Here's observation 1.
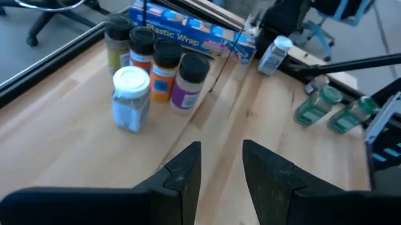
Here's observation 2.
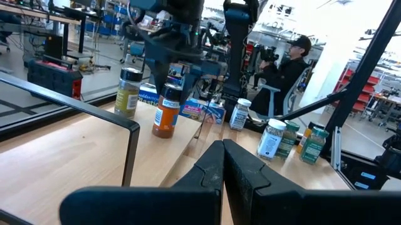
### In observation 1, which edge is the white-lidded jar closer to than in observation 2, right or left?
Left

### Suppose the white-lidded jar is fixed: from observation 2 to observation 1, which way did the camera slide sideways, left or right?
Right

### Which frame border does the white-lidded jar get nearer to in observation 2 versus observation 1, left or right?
Right

